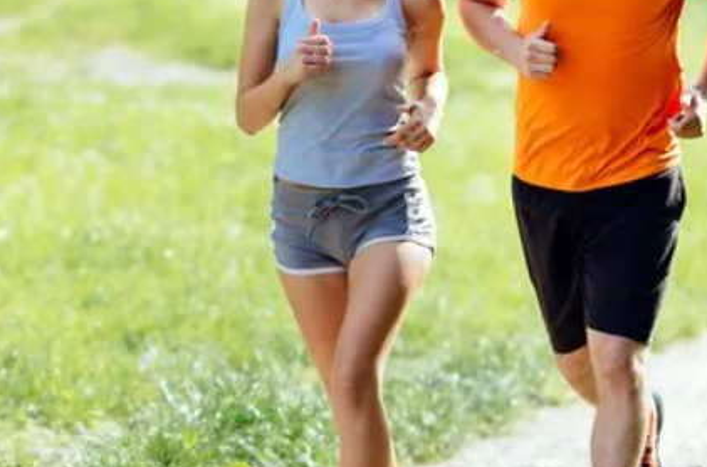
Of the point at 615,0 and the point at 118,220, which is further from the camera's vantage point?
the point at 118,220

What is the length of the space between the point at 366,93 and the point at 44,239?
10.3 metres

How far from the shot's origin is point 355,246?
1329 centimetres

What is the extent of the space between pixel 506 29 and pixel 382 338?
1073 mm

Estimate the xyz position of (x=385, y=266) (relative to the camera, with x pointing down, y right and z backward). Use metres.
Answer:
(0.09, 0.08, -13.12)

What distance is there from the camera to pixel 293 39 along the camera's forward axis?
525 inches

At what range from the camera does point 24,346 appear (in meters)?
19.7

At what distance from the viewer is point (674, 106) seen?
1364 centimetres

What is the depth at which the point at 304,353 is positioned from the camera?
21098mm

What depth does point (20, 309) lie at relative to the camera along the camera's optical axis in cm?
2103

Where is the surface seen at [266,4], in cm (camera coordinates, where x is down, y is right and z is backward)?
(-62, -24, -1349)

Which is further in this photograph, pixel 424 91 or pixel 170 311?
pixel 170 311

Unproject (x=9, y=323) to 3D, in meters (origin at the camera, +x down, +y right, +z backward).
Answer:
(0.37, -1.42, -20.50)

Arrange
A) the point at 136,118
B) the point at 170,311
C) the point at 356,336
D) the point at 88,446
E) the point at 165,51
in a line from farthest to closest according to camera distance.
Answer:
1. the point at 165,51
2. the point at 136,118
3. the point at 170,311
4. the point at 88,446
5. the point at 356,336

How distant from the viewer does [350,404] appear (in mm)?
13091

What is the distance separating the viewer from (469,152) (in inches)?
1208

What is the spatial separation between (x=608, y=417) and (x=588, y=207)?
605 mm

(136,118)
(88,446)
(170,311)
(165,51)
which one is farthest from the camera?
(165,51)

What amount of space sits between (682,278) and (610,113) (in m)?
12.8

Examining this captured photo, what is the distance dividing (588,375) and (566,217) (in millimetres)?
969

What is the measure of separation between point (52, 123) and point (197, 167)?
1.57 m

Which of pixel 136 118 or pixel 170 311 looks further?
pixel 136 118

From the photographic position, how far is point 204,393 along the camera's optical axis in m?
18.2
